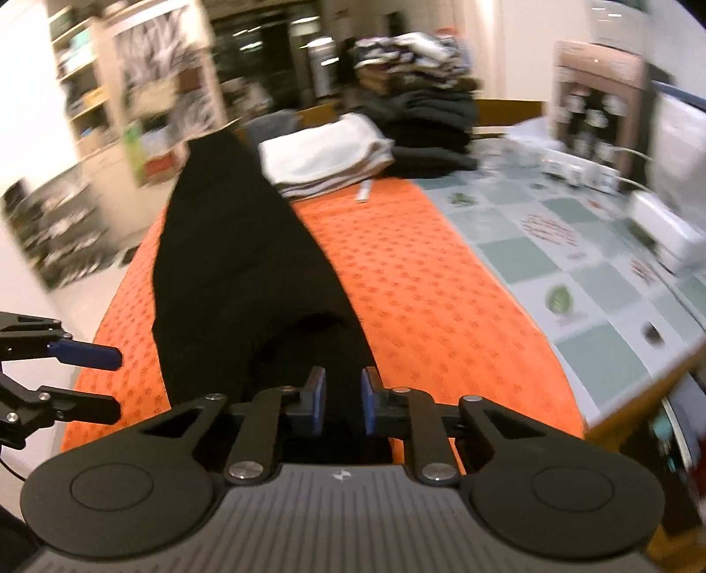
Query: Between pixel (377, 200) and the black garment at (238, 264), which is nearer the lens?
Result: Out of the black garment at (238, 264) and pixel (377, 200), closest to the camera is the black garment at (238, 264).
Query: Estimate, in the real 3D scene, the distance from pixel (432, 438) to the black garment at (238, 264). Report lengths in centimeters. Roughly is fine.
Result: The actual distance between pixel (432, 438) and the black garment at (238, 264) is close to 42 centimeters.
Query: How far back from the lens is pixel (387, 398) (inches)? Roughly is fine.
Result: The range from the camera to pixel (387, 398) is 4 inches.
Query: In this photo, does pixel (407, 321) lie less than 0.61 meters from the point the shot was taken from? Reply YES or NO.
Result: YES
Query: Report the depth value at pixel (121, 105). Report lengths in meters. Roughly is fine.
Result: Looking through the camera, pixel (121, 105) is about 1.84 meters away.
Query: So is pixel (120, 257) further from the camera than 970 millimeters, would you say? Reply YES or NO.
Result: YES
